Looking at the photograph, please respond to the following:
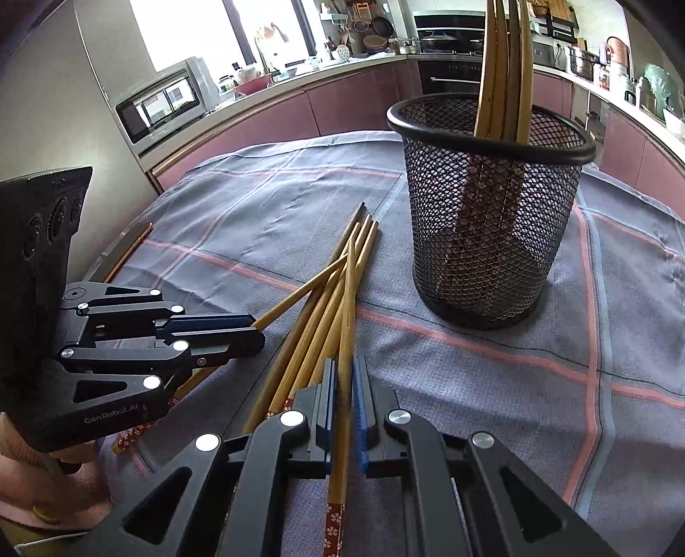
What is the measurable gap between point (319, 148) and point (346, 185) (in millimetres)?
120

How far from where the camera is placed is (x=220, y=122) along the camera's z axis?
26.49 inches

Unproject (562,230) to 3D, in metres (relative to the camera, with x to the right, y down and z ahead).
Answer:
(0.090, -0.022, 0.084)

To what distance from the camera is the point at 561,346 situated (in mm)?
100

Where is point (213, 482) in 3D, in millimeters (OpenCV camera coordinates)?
(-33, 51, 49)

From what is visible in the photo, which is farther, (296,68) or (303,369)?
(296,68)

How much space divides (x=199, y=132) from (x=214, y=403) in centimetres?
78.3

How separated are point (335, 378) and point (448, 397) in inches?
1.99

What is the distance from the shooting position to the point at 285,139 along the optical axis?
924 mm

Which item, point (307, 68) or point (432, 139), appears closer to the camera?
point (432, 139)

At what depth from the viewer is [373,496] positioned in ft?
0.27

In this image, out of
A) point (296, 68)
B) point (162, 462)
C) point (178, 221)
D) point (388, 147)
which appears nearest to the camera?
point (162, 462)

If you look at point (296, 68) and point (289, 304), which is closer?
point (289, 304)

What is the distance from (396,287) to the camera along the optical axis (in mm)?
155

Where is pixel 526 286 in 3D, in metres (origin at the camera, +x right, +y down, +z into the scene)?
(0.083, 0.002, 0.103)

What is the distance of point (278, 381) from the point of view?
127 mm

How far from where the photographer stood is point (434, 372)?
11.5 centimetres

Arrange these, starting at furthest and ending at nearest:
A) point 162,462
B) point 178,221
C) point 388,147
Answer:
point 178,221, point 388,147, point 162,462

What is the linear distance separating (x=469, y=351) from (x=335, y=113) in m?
1.31

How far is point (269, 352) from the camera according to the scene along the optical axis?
0.473 ft

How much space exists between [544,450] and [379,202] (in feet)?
0.67

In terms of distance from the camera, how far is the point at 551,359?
0.321 feet

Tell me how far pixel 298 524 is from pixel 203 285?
0.18m
